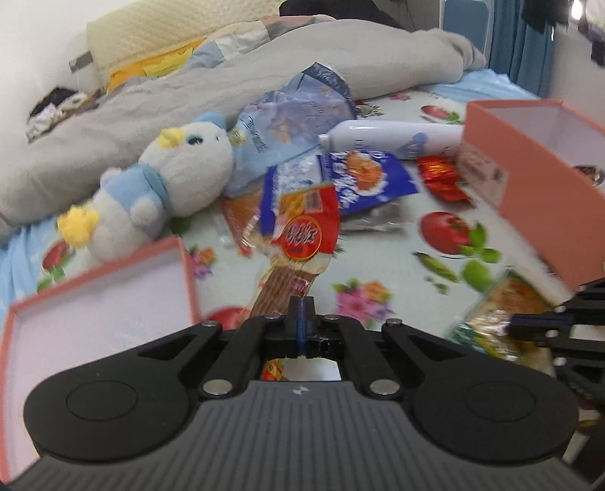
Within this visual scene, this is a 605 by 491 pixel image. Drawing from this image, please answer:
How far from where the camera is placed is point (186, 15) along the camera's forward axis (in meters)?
1.21

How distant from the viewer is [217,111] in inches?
17.49

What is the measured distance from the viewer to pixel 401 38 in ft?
2.24

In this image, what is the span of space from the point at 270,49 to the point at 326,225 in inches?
30.11

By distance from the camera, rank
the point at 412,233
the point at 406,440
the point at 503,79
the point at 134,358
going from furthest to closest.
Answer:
the point at 503,79
the point at 412,233
the point at 134,358
the point at 406,440

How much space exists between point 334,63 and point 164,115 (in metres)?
0.38

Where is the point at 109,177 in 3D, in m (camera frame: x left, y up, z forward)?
(0.245, 0.075, 0.293)

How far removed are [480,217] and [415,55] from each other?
1.811 feet

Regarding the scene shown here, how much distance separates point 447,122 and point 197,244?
0.51m

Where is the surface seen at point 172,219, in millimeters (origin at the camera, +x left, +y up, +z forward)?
(175, 24, 355)

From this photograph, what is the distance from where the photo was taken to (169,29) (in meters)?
1.23

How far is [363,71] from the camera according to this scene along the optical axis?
540mm

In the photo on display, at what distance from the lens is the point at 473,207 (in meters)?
0.32

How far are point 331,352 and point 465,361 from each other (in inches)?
1.95

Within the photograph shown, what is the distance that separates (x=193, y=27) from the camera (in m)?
1.28

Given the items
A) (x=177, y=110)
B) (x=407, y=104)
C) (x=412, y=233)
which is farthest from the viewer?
(x=407, y=104)

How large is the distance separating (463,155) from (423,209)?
0.375 feet

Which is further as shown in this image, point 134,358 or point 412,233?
point 412,233

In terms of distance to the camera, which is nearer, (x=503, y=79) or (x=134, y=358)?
(x=134, y=358)

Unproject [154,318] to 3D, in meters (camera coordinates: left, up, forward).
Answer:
(0.150, -0.083, 0.250)

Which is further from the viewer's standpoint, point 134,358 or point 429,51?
point 429,51

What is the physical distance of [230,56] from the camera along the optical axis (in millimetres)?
761

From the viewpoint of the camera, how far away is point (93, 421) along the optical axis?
3.7 centimetres
